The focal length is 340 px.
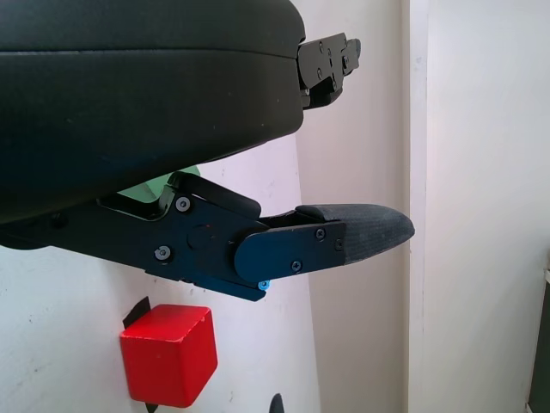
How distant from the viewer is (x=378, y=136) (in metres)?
0.61

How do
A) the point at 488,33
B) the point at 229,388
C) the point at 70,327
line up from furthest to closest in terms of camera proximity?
the point at 488,33
the point at 229,388
the point at 70,327

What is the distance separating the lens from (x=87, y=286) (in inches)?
7.19

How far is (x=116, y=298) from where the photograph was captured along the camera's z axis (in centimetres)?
20.3

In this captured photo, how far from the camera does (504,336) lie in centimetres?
70.2

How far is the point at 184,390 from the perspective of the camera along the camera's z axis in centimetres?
19.6

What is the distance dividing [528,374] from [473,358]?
4.45 inches

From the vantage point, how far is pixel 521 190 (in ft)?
2.00

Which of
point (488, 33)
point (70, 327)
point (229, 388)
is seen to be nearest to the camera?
point (70, 327)

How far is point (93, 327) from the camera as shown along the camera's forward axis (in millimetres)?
185

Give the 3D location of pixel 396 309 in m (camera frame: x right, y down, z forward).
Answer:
(0.251, 0.219, 0.692)

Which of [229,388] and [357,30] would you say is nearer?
[229,388]

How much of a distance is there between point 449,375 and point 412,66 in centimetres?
66.7

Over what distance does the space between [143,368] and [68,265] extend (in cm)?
7.8

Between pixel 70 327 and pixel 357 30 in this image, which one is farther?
pixel 357 30

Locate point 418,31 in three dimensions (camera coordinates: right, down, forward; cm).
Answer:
(22.4, -26.8, 52.3)

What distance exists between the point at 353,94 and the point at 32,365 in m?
0.57

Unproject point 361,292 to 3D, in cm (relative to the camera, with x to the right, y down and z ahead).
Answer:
(17.9, 18.4, 69.6)

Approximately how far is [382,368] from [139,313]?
682 mm

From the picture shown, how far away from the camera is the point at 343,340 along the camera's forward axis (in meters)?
0.74

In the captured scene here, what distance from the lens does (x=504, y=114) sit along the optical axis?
57.8 centimetres

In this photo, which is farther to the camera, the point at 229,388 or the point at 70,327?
the point at 229,388

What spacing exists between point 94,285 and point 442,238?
0.64 m
